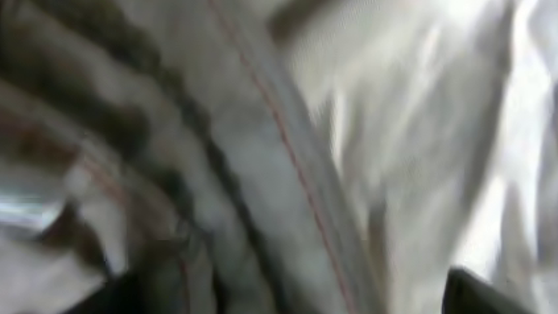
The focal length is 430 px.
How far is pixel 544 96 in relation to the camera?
5.07 inches

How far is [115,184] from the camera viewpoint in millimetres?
106

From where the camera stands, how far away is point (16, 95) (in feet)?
0.338

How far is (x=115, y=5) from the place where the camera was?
10.7cm

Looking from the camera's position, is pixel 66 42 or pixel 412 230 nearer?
pixel 66 42

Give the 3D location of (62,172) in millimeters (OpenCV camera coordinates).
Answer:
(-51, 4, 103)

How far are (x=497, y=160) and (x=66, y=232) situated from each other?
5.09 inches

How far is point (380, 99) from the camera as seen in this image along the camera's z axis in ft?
0.446

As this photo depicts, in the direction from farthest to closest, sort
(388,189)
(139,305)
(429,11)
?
(388,189), (429,11), (139,305)

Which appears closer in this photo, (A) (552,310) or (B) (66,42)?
(B) (66,42)

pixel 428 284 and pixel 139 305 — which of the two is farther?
pixel 428 284

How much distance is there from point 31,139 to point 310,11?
0.266 feet

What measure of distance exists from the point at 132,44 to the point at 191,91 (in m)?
0.019

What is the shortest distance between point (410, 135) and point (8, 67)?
0.380 ft

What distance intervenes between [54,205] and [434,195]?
0.114 meters

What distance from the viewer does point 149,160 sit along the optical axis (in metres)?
0.110

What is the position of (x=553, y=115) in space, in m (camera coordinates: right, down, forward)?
(0.087, -0.013, 0.131)

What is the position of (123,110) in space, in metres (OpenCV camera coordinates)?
(-0.039, -0.012, 0.108)

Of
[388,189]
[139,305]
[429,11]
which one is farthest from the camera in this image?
[388,189]

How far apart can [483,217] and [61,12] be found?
14.2 centimetres

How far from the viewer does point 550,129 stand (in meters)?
0.133

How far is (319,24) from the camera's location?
126 mm

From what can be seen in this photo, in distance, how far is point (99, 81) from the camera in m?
0.107
